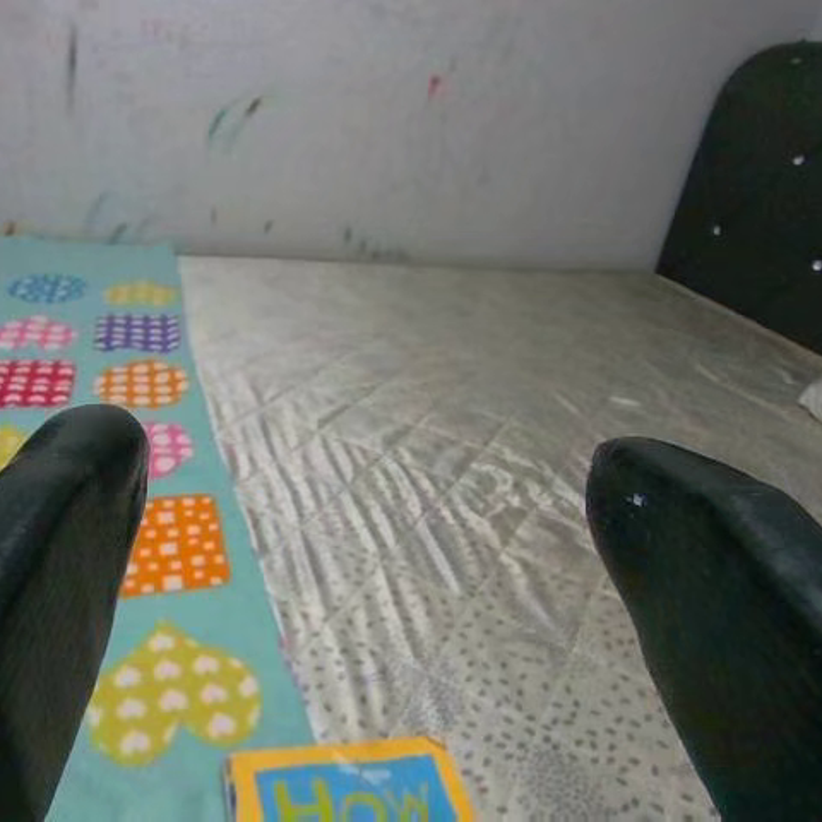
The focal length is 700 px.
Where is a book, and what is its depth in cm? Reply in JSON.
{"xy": [389, 780], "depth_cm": 45.9}
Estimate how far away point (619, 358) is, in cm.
120.6
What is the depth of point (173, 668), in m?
0.520
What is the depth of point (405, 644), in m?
0.574
